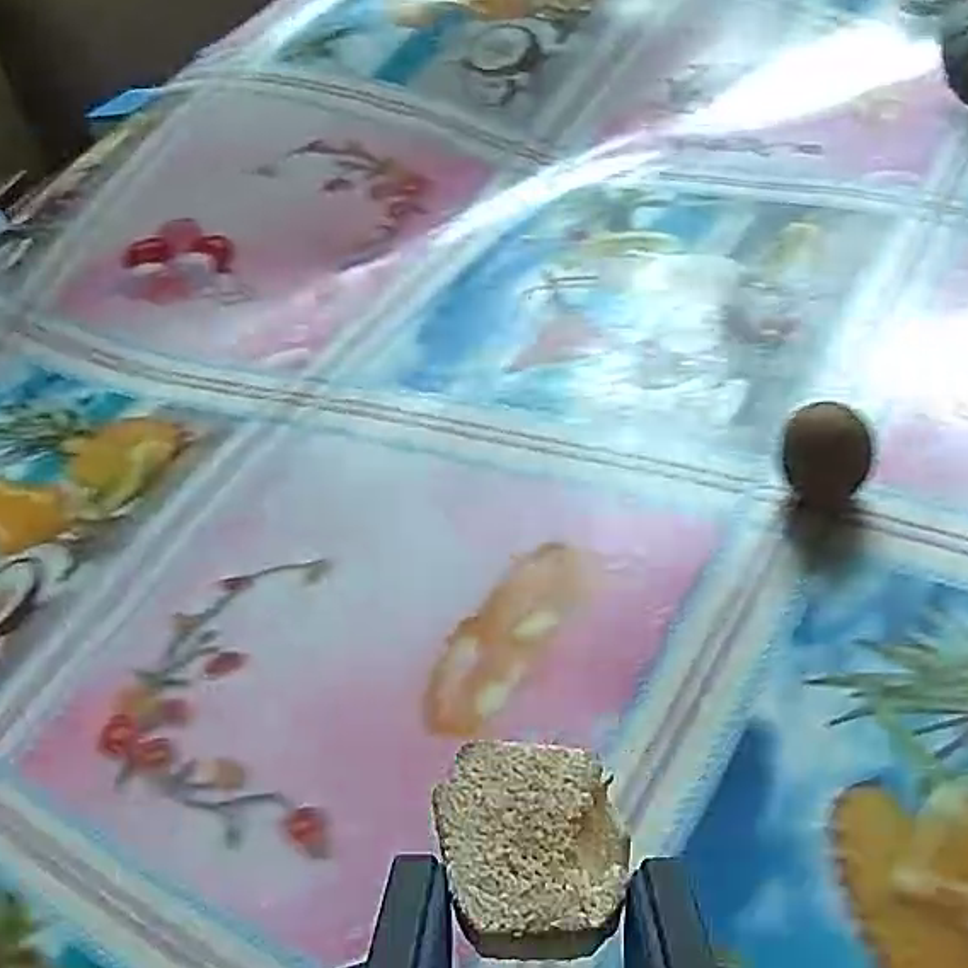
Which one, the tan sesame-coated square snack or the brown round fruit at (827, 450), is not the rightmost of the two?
The tan sesame-coated square snack.

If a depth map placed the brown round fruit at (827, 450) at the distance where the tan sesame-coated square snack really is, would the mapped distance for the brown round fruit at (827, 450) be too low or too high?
Too low.

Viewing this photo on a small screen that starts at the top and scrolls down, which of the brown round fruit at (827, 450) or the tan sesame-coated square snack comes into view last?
The tan sesame-coated square snack.

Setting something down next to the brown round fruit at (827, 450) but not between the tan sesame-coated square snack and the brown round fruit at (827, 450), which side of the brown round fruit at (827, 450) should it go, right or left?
Right.

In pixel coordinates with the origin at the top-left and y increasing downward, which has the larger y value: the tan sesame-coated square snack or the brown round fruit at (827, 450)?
The tan sesame-coated square snack.

